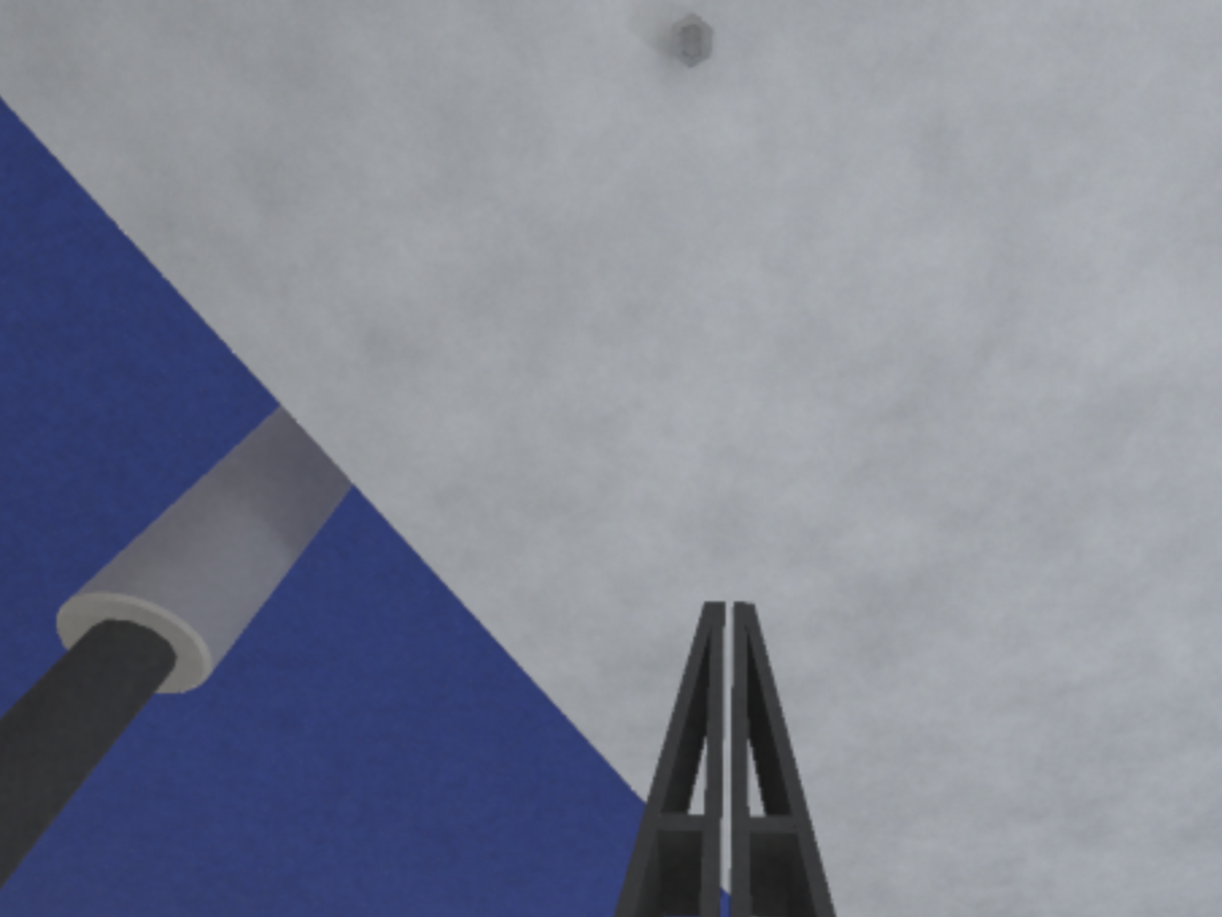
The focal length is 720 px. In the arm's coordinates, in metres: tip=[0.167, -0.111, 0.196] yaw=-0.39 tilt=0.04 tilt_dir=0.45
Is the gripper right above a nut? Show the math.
Nut: at (675, 41)
Where the gripper would land: (718, 200)
Offset right in the image ~ -0.017 m
Offset up in the image ~ 0.061 m
Image right, in the arm's axes = (cos(yaw), sin(yaw)) = (cos(-0.39), sin(-0.39)) = (0.925, -0.380)
Image up, in the arm's axes = (-sin(yaw), cos(yaw)) = (0.380, 0.925)
Move = offset right * image right + offset up * image up = -0.017 * (0.925, -0.380) + 0.061 * (0.380, 0.925) = (0.007, 0.063) m
Target = tip + move = (0.167, -0.111) + (0.007, 0.063) = (0.174, -0.048) m
Distance to move = sqrt(0.007**2 + 0.063**2) = 0.063 m
Lined up (within 0.02 m)? 0.063 >= 0.02, so no
